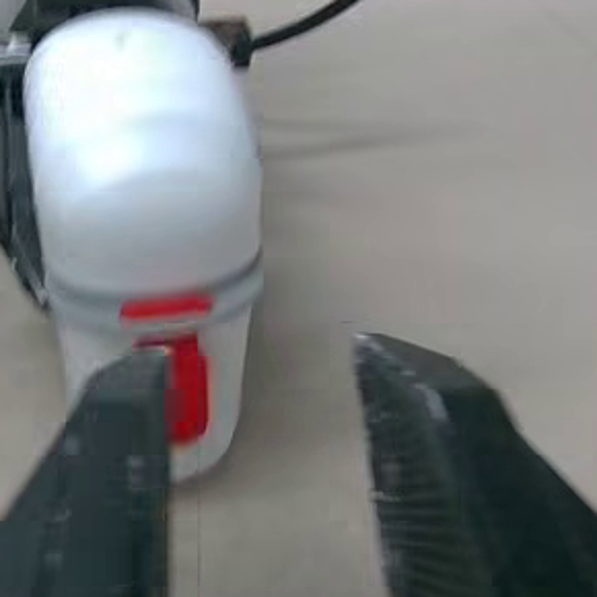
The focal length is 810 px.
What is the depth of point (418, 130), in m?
0.34
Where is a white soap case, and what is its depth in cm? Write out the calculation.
Pixel: (143, 206)
Opposite edges: (41, 257), (260, 231)
Apparent size = √((260 - 41)² + (257 - 231)²) = 221 px
Real size ≈ 4.2 cm
Depth = focal length × real size / apparent size = 810 × 4.2 / 221 = 15.4 cm
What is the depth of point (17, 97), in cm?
22.0
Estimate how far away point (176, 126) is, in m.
0.15
